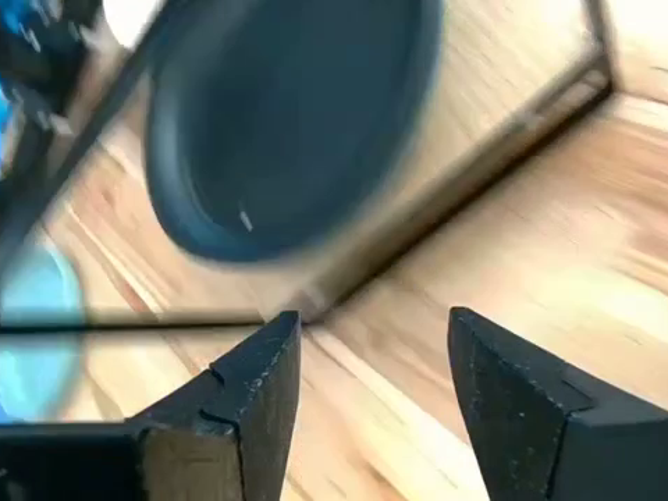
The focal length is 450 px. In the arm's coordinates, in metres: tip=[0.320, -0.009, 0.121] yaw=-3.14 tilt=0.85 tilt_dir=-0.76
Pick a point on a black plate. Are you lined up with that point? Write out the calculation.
Black plate: pixel (283, 139)
Going straight down, the gripper lands at: (538, 333)
Gap right in the picture ≈ -0.101 m
Gap up in the picture ≈ 0.100 m
Picture right, in the arm's axes = (cos(yaw), sin(yaw)) = (cos(-3.14), sin(-3.14)) = (-1.000, -0.002)
Picture up, in the arm's axes = (-sin(yaw), cos(yaw)) = (0.002, -1.000)
Move = gap right × picture right + gap up × picture up = -0.101 × (-1.000, -0.002) + 0.100 × (0.002, -1.000) = (0.101, -0.100) m
New position = tip + move = (0.320, -0.009) + (0.101, -0.100) = (0.421, -0.109) m
Distance to move = √(0.101² + (-0.100)²) = 0.142 m
Lined up (within 0.02 m)? 0.142 ≥ 0.02, so no
